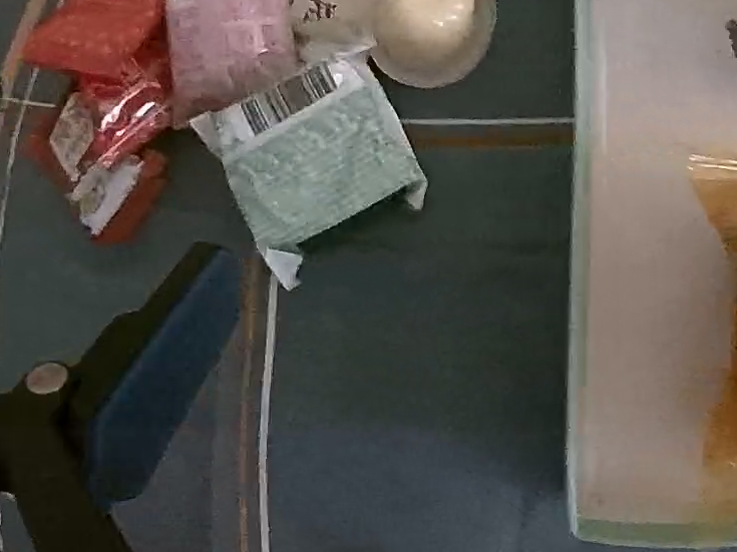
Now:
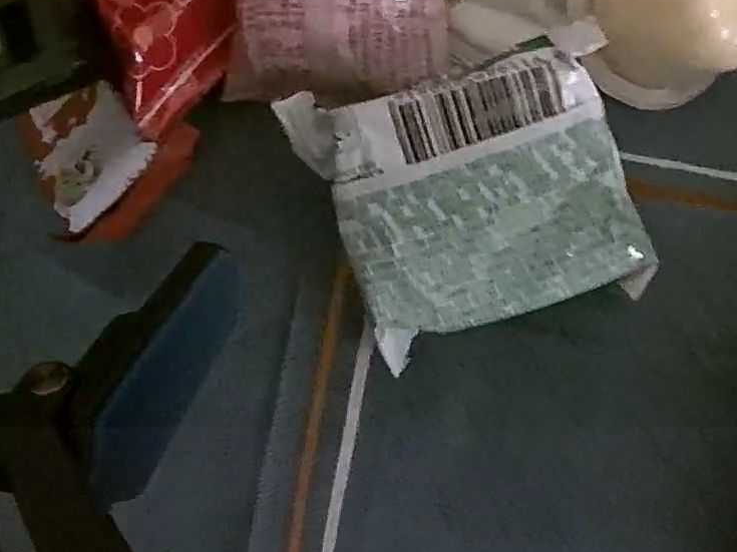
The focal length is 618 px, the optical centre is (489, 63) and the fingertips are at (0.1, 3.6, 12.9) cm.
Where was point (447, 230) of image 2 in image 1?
[282, 172]
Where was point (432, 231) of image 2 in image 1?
[274, 174]
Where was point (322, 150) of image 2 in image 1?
[216, 141]
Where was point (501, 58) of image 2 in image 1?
[302, 66]
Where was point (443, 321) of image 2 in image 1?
[293, 233]
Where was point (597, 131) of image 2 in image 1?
[358, 98]
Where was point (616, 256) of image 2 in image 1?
[388, 176]
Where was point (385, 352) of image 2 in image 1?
[272, 267]
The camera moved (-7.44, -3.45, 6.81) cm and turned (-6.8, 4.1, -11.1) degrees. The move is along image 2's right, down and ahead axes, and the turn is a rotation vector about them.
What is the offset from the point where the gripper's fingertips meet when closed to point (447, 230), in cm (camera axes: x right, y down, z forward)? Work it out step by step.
Same point in image 1: (282, 172)
Lens distortion: too large to triangulate
Depth by eye ≈ 11.6 cm
Right of the camera = (x - centre x) * depth / focal length = (447 - 489) * 11.6 / 618 = -0.8 cm
Down from the camera = (y - centre y) * depth / focal length = (230 - 63) * 11.6 / 618 = 3.1 cm
From the fingertips = (right, down, depth) - fingertips = (-0.8, 3.1, 11.6) - (0.1, 3.6, 12.9) = (-0.9, -0.5, -1.3) cm
Between the fingers? yes
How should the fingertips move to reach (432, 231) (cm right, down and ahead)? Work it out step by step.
Same point in image 1: (274, 174)
Lens distortion: too large to triangulate
Depth by eye ≈ 11.6 cm
Right of the camera = (x - centre x) * depth / focal length = (432 - 489) * 11.6 / 618 = -1.1 cm
Down from the camera = (y - centre y) * depth / focal length = (231 - 63) * 11.6 / 618 = 3.2 cm
From the fingertips = (right, down, depth) - fingertips = (-1.1, 3.2, 11.6) - (0.1, 3.6, 12.9) = (-1.2, -0.4, -1.3) cm
Between the fingers? yes
